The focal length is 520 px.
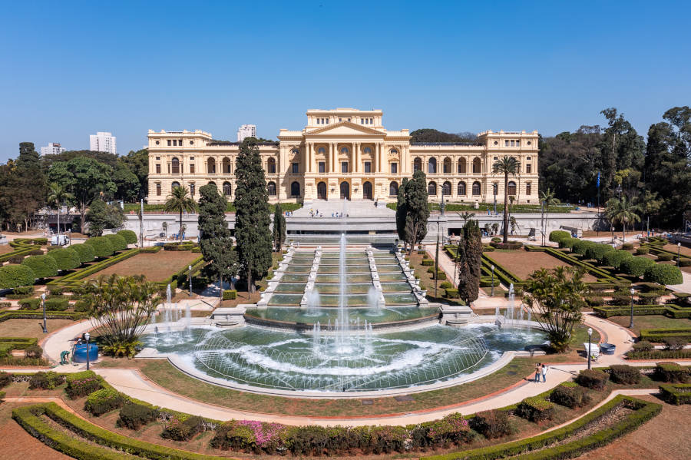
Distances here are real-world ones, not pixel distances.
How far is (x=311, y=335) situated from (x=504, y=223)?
1417 inches

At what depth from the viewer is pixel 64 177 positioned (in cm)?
7762

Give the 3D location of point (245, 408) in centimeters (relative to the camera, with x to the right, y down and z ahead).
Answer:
(-396, 704, 2042)

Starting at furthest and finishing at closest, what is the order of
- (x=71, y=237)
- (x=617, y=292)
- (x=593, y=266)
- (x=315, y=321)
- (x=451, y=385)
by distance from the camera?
(x=71, y=237), (x=593, y=266), (x=617, y=292), (x=315, y=321), (x=451, y=385)

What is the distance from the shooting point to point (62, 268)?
44.1 m

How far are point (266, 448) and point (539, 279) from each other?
17588mm

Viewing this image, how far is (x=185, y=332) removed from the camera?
104ft

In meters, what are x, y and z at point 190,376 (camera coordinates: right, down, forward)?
(-7.16, 6.79, 23.94)

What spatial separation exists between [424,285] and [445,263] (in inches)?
369

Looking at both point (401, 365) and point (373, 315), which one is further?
point (373, 315)

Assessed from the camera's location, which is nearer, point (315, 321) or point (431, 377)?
point (431, 377)

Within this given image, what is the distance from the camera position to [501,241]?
6388cm

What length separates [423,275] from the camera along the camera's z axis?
45375mm

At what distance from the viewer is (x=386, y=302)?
3722 centimetres

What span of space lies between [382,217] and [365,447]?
2127 inches

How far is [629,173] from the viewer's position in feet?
262

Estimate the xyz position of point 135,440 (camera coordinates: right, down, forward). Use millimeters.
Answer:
(-6982, 6994, 17188)

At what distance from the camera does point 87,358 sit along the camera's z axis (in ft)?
80.6

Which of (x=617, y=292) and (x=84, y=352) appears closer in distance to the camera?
(x=84, y=352)

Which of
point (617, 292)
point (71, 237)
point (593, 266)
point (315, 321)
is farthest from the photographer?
point (71, 237)

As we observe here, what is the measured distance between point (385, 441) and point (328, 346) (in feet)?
38.4

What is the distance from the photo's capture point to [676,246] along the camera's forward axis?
192 ft

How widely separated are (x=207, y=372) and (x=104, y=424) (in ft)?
20.4
